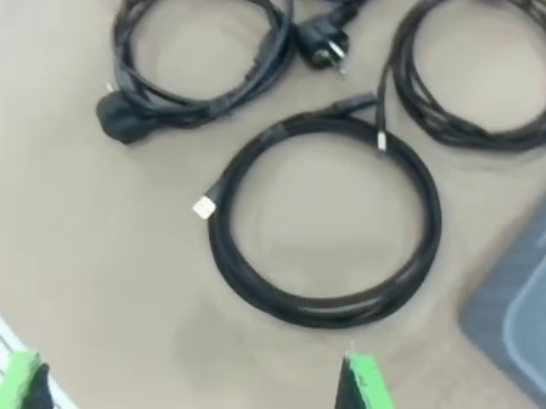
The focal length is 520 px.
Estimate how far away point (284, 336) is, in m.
0.38
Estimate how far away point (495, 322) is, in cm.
26.9
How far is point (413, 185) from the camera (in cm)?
38.9
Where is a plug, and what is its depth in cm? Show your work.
Position in the image: (121, 124)
Endpoints: (108, 137), (134, 107)
Size in the image = sqrt((134 - 108)^2 + (137 - 107)^2) = 40 px
Real size ≈ 3.0 cm
Depth = focal length * real size / size in the image = 520 * 3.0 / 40 = 39.0 cm
